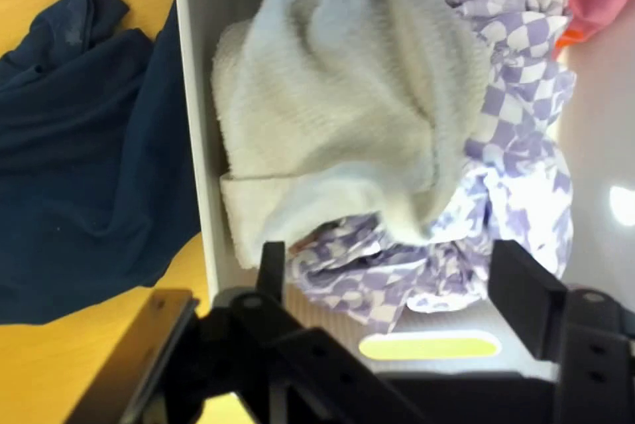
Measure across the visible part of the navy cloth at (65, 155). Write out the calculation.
Actual size ≈ 21.2 cm
Edges: (24, 38), (114, 295)
Size in the image = sqrt((114 - 24)^2 + (295 - 38)^2) = 272 px
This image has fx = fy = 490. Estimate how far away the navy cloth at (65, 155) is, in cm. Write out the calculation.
Depth = focal length * actual size / size in the image = 490 * 21.2 / 272 = 38.2 cm
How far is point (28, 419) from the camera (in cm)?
48.9
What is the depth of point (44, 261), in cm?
38.0
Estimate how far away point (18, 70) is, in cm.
38.4
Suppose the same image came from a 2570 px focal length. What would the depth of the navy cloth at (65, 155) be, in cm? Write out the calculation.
Depth = focal length * actual size / size in the image = 2570 * 21.2 / 272 = 200.3 cm
